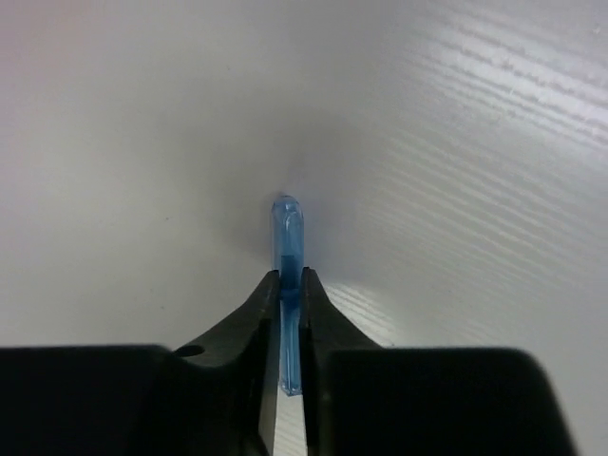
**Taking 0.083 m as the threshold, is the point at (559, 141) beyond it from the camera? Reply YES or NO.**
YES

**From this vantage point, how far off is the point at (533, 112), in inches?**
Maybe 5.2 in.

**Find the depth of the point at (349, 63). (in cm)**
13.7 cm, roughly.

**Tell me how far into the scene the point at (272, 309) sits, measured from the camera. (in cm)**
The camera is 10.5 cm from the point at (272, 309).

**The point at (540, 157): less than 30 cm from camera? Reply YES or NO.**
YES

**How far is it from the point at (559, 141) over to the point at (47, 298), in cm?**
Straight line: 24.4 cm.

